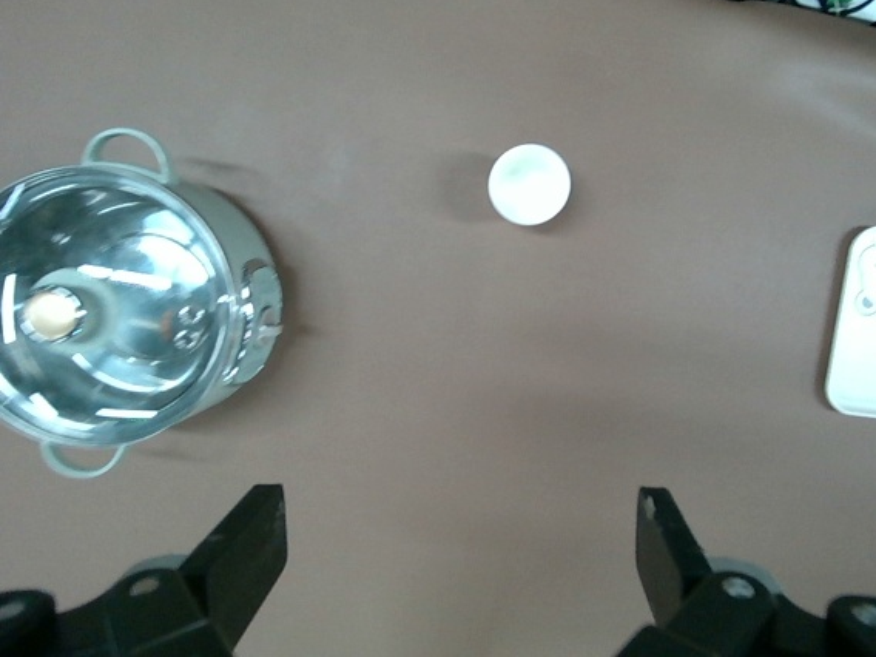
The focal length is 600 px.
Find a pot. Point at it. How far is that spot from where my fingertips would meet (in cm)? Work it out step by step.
Where the fingertips would meet: pixel (460, 519), depth: about 16.4 cm
Pot: pixel (142, 287), depth: about 59.1 cm
Ahead = object depth - fingertip depth = 59.1 - 16.4 = 42.7 cm
Right of the fingertips: about -34.4 cm
Down from the fingertips: about -6.8 cm
Straight-line distance = sqrt(ahead^2 + right^2 + down^2) = sqrt(42.7^2 + (-34.4)^2 + (-6.8)^2) = 55.3 cm
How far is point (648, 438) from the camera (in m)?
0.689
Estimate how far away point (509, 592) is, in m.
0.689
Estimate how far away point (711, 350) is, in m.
0.688
